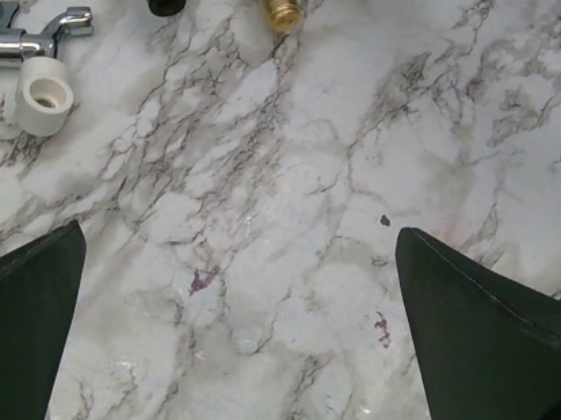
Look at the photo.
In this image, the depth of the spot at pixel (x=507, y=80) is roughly 0.481 metres.
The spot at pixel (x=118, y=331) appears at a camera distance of 0.361 metres.
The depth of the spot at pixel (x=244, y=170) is 0.413 metres.
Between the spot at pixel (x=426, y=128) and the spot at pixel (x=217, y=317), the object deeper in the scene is the spot at pixel (x=426, y=128).
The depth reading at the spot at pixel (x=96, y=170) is 0.394 metres.
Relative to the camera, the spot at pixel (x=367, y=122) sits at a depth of 0.444 metres.
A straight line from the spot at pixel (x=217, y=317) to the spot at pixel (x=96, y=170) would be 0.142 metres long.
